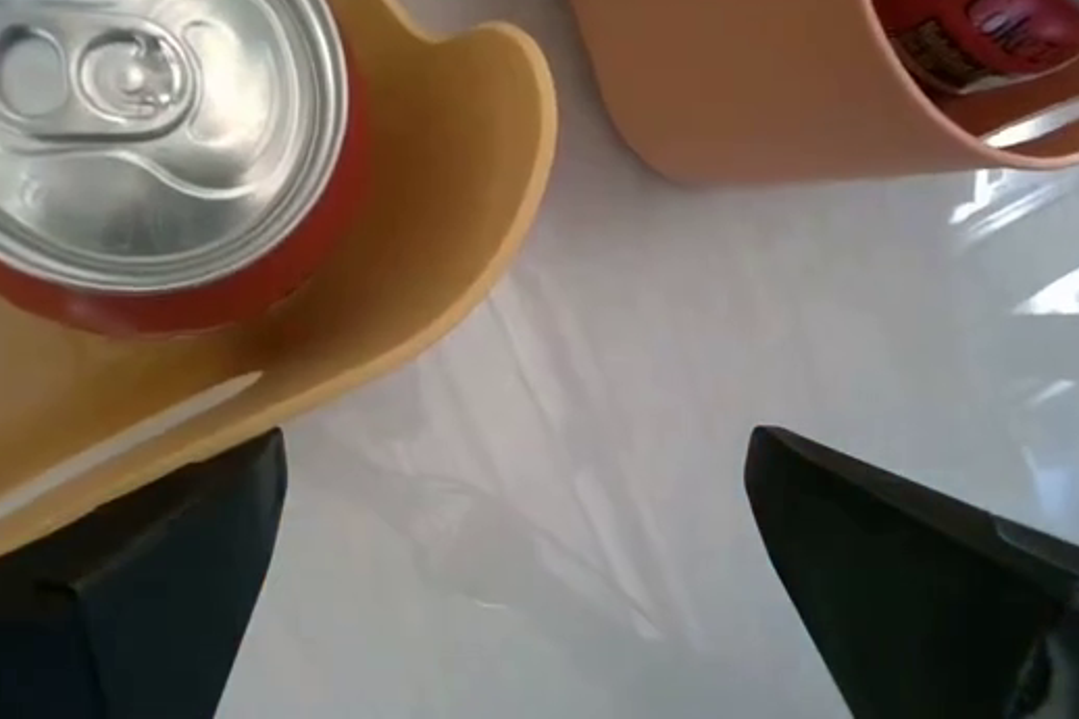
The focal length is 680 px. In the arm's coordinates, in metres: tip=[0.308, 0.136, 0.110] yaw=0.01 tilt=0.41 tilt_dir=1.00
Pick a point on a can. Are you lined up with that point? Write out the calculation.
Can: pixel (113, 138)
Where the gripper would land: (418, 394)
Gap right in the picture ~ -0.062 m
Gap up in the picture ~ 0.048 m
Picture right, in the arm's axes = (cos(yaw), sin(yaw)) = (cos(0.01), sin(0.01)) = (1.000, 0.010)
Picture up, in the arm's axes = (-sin(yaw), cos(yaw)) = (-0.010, 1.000)
Move = gap right * picture right + gap up * picture up = -0.062 * (1.000, 0.010) + 0.048 * (-0.010, 1.000) = (-0.062, 0.047) m
Target = tip + move = (0.308, 0.136) + (-0.062, 0.047) = (0.246, 0.183) m
Length of the move = sqrt((-0.062)**2 + 0.047**2) = 0.078 m
Lined up (within 0.02 m)? 0.078 >= 0.02, so no
